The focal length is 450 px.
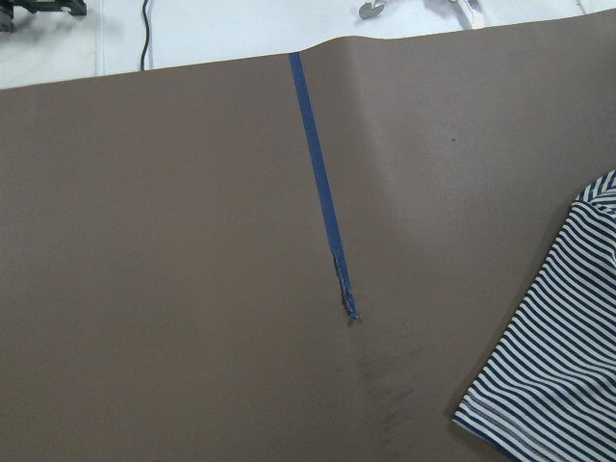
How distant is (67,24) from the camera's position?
53.7cm

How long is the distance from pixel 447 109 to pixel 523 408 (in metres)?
0.251

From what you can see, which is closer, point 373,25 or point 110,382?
point 110,382

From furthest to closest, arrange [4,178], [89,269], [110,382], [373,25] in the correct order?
[373,25]
[4,178]
[89,269]
[110,382]

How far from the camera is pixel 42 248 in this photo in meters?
0.344

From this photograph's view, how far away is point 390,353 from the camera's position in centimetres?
32.6

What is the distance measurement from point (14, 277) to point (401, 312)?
29.2 centimetres

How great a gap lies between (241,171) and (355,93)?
0.417ft

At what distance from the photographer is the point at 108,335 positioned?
324 mm

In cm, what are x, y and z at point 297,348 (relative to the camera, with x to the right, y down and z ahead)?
(-0.8, 8.4, 32.4)

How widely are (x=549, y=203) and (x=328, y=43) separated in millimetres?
242

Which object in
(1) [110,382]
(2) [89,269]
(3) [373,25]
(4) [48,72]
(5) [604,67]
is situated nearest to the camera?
(1) [110,382]

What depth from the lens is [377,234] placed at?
35.7 cm

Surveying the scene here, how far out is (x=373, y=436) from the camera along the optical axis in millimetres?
306

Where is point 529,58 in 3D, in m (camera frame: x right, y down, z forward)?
(0.210, -0.167, 0.424)

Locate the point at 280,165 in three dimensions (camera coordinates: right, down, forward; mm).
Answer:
(-23, -58, 376)

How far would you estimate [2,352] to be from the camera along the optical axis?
317 mm

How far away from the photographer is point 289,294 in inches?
13.31

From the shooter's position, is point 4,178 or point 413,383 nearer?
point 413,383

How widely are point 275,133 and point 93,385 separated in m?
0.240

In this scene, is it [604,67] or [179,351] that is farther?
[604,67]

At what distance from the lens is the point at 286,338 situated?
1.072ft

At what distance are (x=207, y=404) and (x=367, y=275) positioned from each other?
14.8cm
